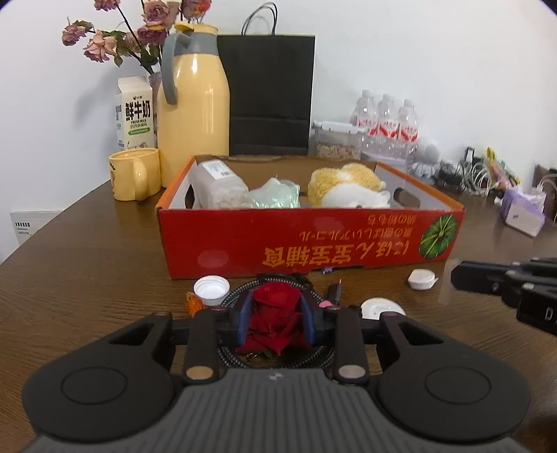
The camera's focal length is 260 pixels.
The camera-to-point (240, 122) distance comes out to fifty-three centimetres.
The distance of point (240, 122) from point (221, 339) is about fifty-three centimetres.
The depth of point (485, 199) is fifty-nine centimetres.
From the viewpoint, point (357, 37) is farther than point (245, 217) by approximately thirty-two centimetres.
